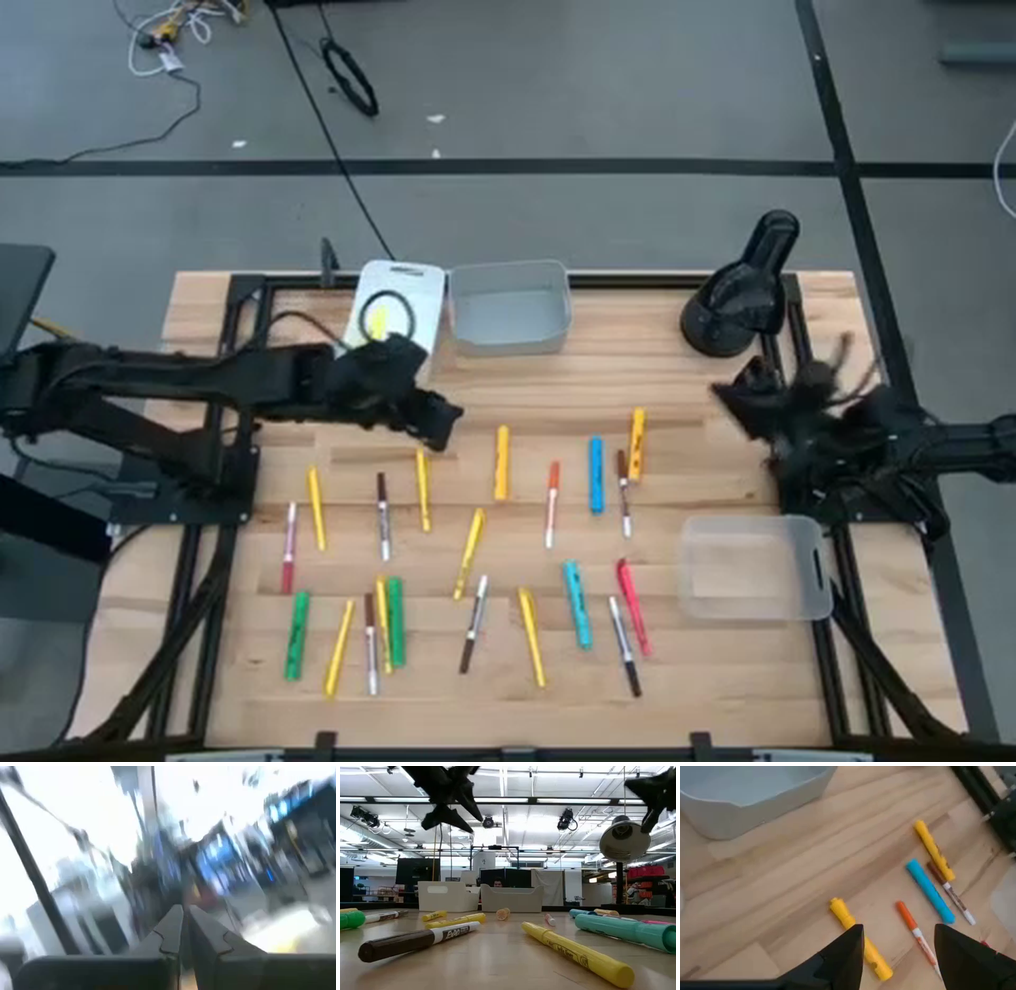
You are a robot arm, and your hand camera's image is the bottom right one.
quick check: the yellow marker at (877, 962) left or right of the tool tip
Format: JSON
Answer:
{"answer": "left"}
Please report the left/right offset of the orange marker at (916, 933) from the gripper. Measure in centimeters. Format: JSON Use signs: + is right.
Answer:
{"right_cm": 4.2}
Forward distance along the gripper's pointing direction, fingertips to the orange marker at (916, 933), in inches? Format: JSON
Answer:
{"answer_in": 8.0}
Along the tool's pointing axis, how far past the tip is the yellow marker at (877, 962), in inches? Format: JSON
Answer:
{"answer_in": 5.7}
